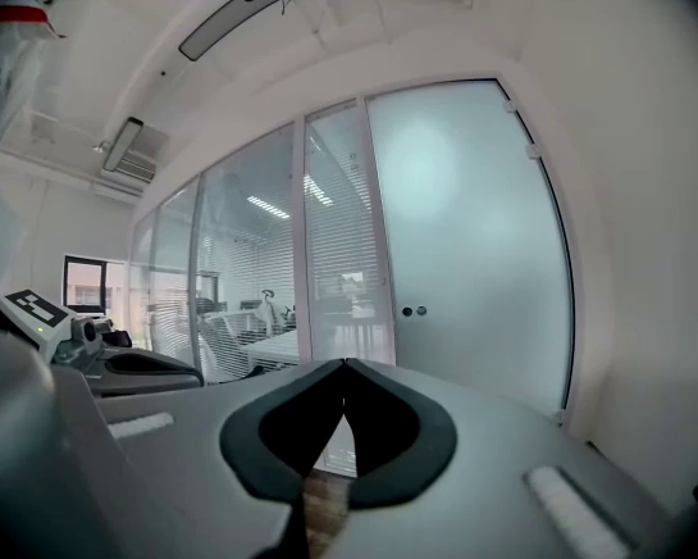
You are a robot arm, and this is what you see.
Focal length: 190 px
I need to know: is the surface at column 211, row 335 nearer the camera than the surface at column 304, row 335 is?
No
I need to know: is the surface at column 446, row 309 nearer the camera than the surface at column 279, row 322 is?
Yes
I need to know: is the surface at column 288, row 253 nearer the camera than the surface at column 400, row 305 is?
No
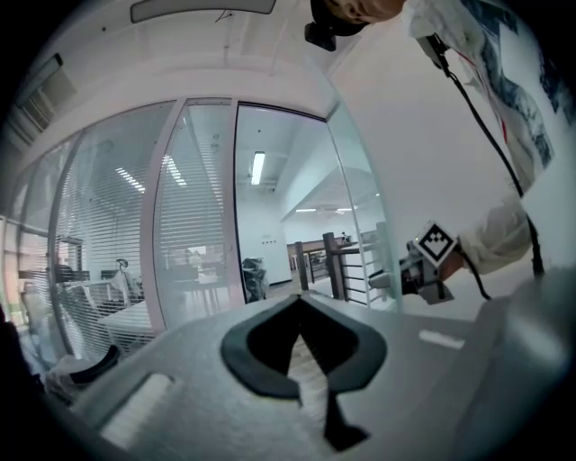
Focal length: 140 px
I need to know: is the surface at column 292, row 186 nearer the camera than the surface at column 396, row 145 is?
No
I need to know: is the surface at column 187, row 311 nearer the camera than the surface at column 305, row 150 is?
Yes
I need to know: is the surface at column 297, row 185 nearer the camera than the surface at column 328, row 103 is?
No
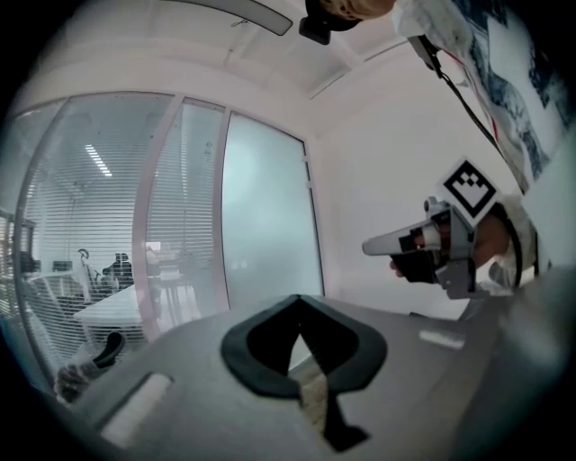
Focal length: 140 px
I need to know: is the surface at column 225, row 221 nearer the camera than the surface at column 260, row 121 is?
Yes
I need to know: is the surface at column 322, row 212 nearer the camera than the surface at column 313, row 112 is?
Yes
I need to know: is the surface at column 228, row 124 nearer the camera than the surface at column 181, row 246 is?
No
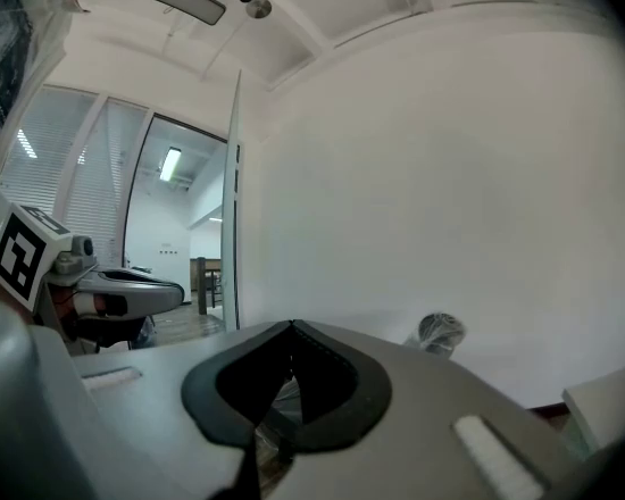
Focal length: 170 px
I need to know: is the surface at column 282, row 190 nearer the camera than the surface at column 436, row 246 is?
No
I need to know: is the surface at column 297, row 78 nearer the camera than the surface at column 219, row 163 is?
No
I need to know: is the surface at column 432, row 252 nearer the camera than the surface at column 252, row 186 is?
Yes
